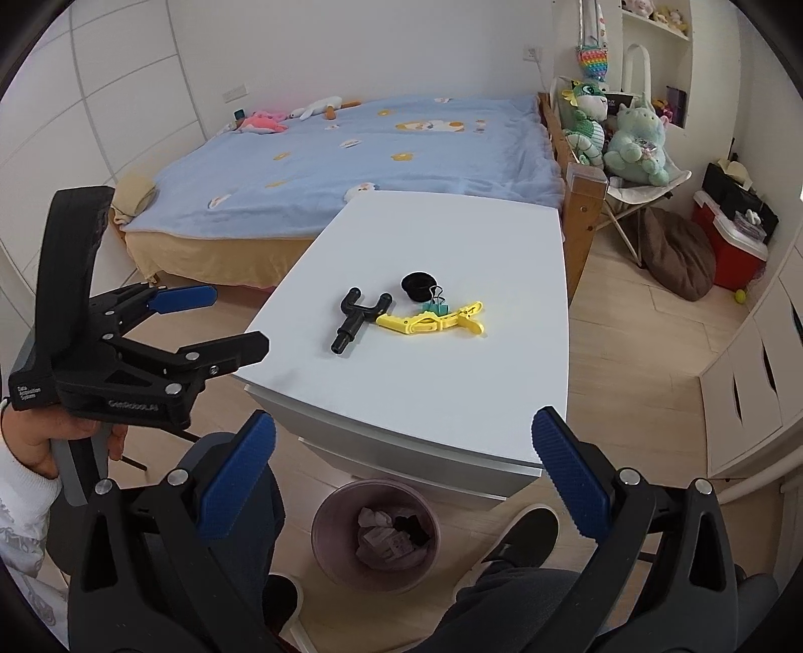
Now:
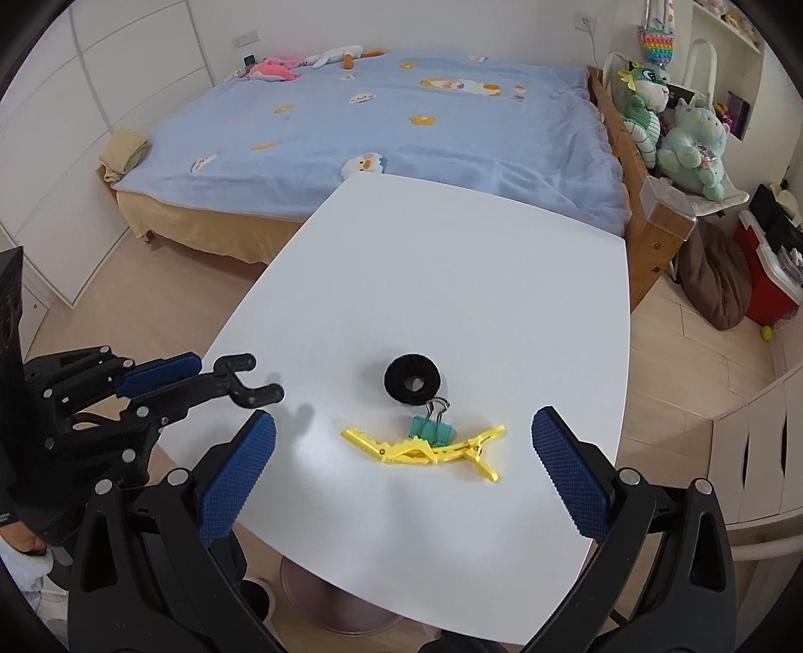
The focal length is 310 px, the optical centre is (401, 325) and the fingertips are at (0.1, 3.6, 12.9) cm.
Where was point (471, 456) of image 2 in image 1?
[464, 318]
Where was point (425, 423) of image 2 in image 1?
[430, 305]
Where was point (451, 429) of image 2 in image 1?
[448, 307]
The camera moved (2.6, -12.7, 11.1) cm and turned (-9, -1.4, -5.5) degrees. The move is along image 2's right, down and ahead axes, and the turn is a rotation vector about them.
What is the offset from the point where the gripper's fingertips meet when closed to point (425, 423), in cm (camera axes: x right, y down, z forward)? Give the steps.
In image 1: (430, 305)
Lens distortion: small
Without the rotation = (430, 305) rotated by (9, 1.4, 5.5) degrees = (443, 258)
Shift in y = 258 - 423 = -165 px
Pixels from centre = 258 - 325 = -67 px
Depth = (focal length * move down - pixels from centre * move ahead) / shift = (310 * (-12.7) - (-67) * 11.1) / (-165) = (-3937 - (-743.7)) / (-165) = -3193.3 / (-165) = 19.4 cm
Right of the camera: about 1.6 cm
Down from the camera: about 6.4 cm
Offset = (right, down, depth) - fingertips = (1.6, 6.4, 19.4) - (0.1, 3.6, 12.9) = (1.5, 2.8, 6.5) cm
Between the fingers? no
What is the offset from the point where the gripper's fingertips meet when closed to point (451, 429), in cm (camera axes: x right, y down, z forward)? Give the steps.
In image 1: (448, 307)
Lens distortion: small
Without the rotation = (448, 307) rotated by (9, 1.4, 5.5) degrees = (461, 262)
Shift in y = 262 - 429 = -167 px
Pixels from centre = 262 - 325 = -63 px
Depth = (focal length * move down - pixels from centre * move ahead) / shift = (310 * (-12.7) - (-63) * 11.1) / (-167) = (-3937 - (-699.3)) / (-167) = -3237.7 / (-167) = 19.4 cm
Right of the camera: about 3.3 cm
Down from the camera: about 6.8 cm
Offset = (right, down, depth) - fingertips = (3.3, 6.8, 19.4) - (0.1, 3.6, 12.9) = (3.2, 3.2, 6.5) cm
Between the fingers? no
